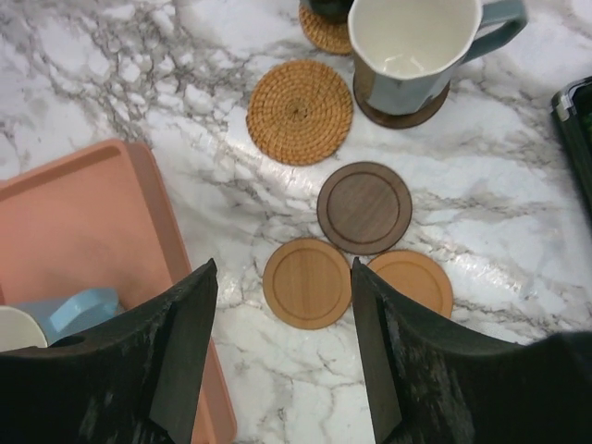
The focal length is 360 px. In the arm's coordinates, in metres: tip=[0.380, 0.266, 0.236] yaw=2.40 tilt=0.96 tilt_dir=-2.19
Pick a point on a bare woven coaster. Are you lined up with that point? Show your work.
Bare woven coaster: pixel (301, 108)
Where the gripper would land, going straight down: (331, 260)
Error right in the picture ≈ -0.027 m
Error up in the picture ≈ 0.152 m
Picture right, in the arm's axes = (cos(yaw), sin(yaw)) = (cos(2.40), sin(2.40)) = (-0.737, 0.675)
Picture up, in the arm's axes = (-sin(yaw), cos(yaw)) = (-0.675, -0.737)
Move = error right × picture right + error up × picture up = -0.027 × (-0.737, 0.675) + 0.152 × (-0.675, -0.737) = (-0.083, -0.130) m
Target = tip + move = (0.380, 0.266) + (-0.083, -0.130) = (0.297, 0.136) m
Length of the move = √((-0.083)² + (-0.130)²) = 0.154 m
Lined up (within 0.02 m)? 0.154 ≥ 0.02, so no
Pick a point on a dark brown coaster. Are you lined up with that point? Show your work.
Dark brown coaster: pixel (364, 199)
Where the gripper would land, going straight down: (331, 260)
Error right in the picture ≈ 0.034 m
Error up in the picture ≈ 0.058 m
Picture right, in the arm's axes = (cos(yaw), sin(yaw)) = (cos(2.40), sin(2.40)) = (-0.737, 0.675)
Picture up, in the arm's axes = (-sin(yaw), cos(yaw)) = (-0.675, -0.737)
Move = error right × picture right + error up × picture up = 0.034 × (-0.737, 0.675) + 0.058 × (-0.675, -0.737) = (-0.064, -0.020) m
Target = tip + move = (0.380, 0.266) + (-0.064, -0.020) = (0.316, 0.246) m
Length of the move = √((-0.064)² + (-0.020)²) = 0.067 m
Lined up (within 0.02 m)? 0.067 ≥ 0.02, so no
